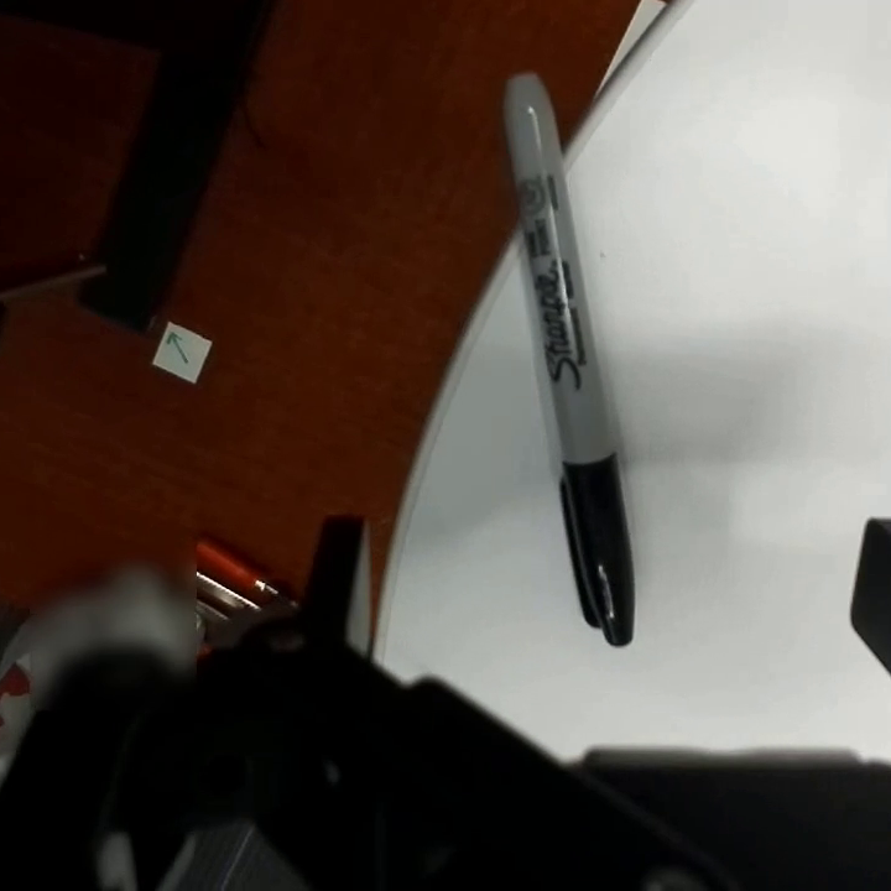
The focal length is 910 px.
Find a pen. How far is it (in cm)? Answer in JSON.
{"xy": [561, 323], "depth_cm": 19.9}
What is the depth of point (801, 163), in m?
0.200
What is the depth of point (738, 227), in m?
0.205
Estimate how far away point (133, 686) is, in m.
0.105
